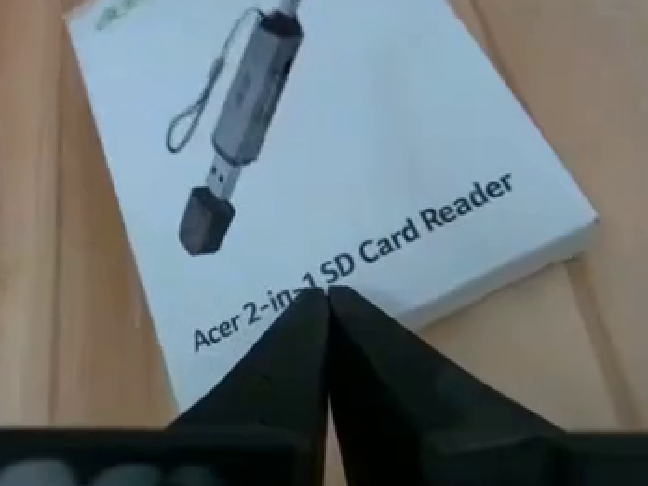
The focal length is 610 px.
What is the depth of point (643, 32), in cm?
11.5
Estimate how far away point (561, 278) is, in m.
0.106
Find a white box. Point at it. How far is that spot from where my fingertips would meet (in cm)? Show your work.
Where the fingertips would meet: pixel (334, 317), depth ~ 11.0 cm
White box: pixel (408, 198), depth ~ 11.0 cm
Ahead = object depth - fingertip depth = 11.0 - 11.0 = 0.0 cm
Right of the fingertips ~ 1.4 cm
Down from the fingertips ~ -2.1 cm
Distance = sqrt(ahead**2 + right**2 + down**2) = sqrt(0.0**2 + 1.4**2 + (-2.1)**2) = 2.5 cm
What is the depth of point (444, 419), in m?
0.061
